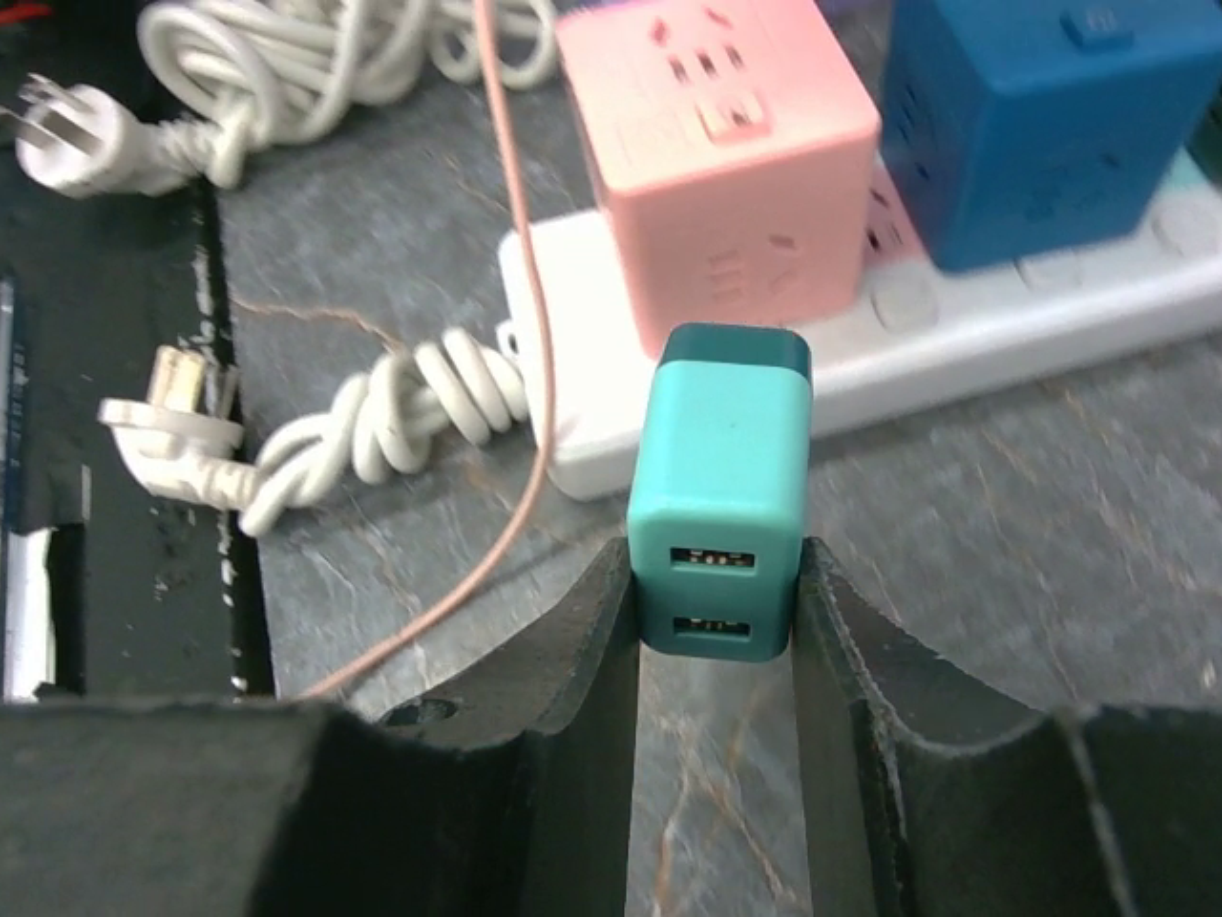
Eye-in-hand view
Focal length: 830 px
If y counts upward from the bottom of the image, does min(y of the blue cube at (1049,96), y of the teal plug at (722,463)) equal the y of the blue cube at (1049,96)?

no

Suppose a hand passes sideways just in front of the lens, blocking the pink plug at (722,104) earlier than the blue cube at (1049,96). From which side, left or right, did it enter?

left

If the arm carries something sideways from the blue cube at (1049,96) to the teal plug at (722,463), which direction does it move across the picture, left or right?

left

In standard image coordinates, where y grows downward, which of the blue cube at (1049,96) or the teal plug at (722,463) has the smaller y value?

the blue cube

